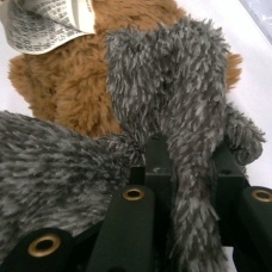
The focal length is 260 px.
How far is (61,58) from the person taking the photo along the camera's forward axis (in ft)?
0.680

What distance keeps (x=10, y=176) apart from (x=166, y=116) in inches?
2.56

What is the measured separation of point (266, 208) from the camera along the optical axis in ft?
0.211

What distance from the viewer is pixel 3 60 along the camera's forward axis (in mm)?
279

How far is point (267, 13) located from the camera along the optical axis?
0.955 feet

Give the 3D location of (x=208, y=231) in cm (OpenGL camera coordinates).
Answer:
(2.1, -2.7, -7.2)

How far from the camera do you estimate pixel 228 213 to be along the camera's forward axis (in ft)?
0.254

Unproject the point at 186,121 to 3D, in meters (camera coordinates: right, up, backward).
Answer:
(0.019, 0.005, -0.094)

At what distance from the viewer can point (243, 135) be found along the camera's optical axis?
0.338 ft

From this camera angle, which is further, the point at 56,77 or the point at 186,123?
the point at 56,77

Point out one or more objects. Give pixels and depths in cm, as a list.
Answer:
- grey sock [185, 127]: 9.4 cm

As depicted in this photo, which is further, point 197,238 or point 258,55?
point 258,55

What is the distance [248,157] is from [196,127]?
3.3 centimetres

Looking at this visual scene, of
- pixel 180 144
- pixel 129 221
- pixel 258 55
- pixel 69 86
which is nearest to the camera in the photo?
pixel 129 221

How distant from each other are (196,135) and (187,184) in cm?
1.9

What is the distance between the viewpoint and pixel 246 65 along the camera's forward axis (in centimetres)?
26.6

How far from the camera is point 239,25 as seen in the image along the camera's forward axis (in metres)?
0.286

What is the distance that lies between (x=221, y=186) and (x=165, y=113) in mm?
48
